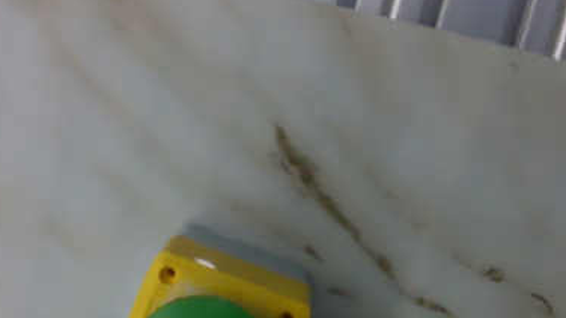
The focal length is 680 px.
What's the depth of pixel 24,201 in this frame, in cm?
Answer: 34
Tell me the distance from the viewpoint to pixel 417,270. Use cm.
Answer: 35
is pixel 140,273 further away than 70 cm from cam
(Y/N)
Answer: N
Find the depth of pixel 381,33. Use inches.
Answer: 13
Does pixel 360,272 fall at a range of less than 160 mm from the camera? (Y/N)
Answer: N
